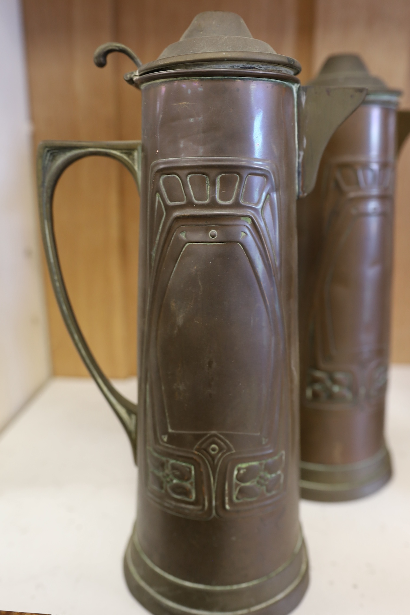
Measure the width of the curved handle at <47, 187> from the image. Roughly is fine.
7cm
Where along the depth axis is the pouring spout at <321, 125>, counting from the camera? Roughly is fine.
49cm
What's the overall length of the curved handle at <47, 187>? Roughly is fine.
20cm
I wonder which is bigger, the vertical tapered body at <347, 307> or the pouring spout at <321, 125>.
the vertical tapered body
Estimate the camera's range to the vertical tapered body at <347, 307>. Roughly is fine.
62cm
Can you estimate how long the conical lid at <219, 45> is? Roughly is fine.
9cm
